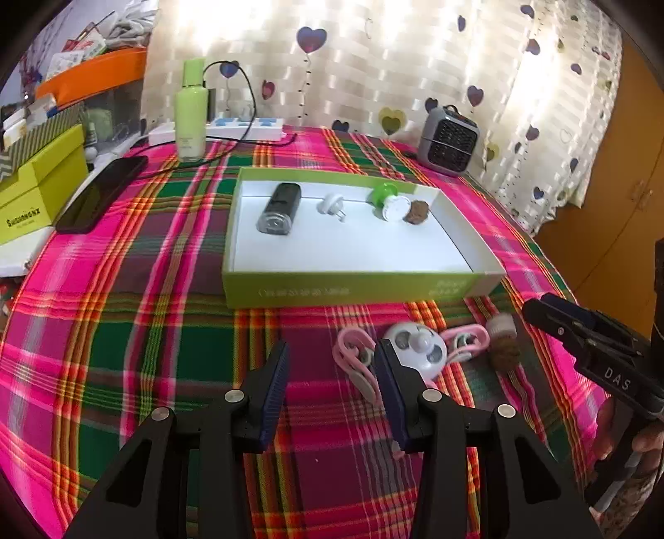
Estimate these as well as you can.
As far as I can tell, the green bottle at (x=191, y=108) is 23.7 cm from the camera.
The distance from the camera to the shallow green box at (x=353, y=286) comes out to 16.8 cm.
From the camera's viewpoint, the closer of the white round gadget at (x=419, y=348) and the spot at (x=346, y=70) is the white round gadget at (x=419, y=348).
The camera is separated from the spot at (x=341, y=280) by 16.0 cm.
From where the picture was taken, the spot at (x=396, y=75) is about 43.9 cm away.
